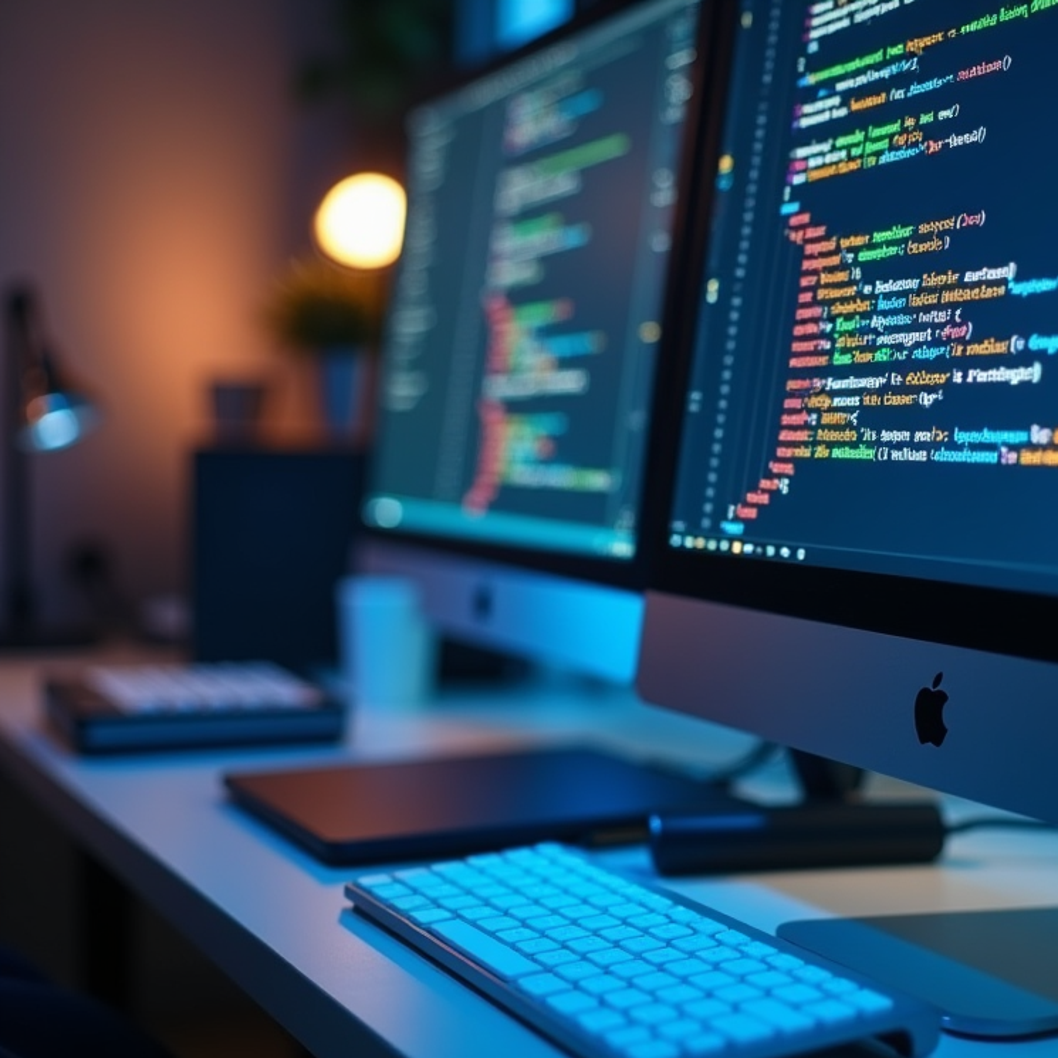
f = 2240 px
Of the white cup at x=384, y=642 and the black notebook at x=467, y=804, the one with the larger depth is the white cup.
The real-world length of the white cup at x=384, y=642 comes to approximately 0.09 m.
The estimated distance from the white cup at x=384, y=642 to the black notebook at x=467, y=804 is 0.39 m.
